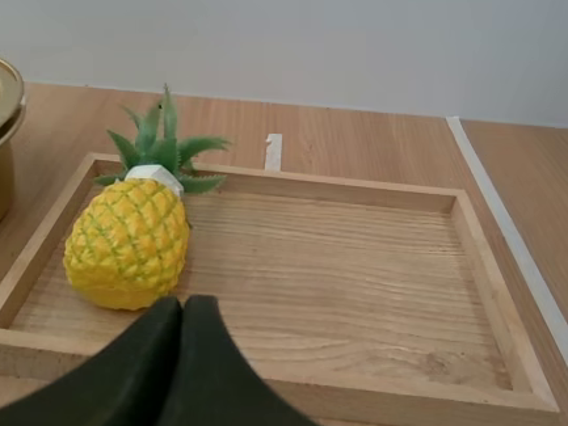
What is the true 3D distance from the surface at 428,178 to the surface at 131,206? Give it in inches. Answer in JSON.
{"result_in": 9.8}
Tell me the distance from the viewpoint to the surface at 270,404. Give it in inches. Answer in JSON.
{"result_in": 2.8}
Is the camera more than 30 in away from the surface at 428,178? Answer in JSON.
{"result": false}
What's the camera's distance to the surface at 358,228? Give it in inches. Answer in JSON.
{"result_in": 13.2}
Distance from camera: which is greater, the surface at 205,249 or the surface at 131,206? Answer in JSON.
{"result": "surface at 205,249"}
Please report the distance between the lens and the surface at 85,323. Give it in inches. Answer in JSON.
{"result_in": 10.0}
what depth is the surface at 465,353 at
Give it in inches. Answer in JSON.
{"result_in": 10.6}
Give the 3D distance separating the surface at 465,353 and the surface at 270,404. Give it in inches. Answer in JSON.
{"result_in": 8.8}
